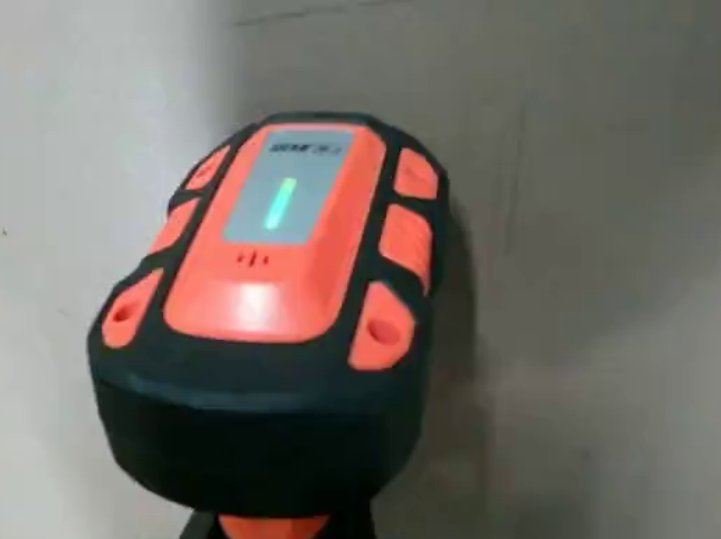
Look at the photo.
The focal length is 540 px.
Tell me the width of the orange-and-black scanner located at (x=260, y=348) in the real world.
roughly 2.4 inches

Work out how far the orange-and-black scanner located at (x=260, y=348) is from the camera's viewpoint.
It's roughly 3.5 inches from the lens.

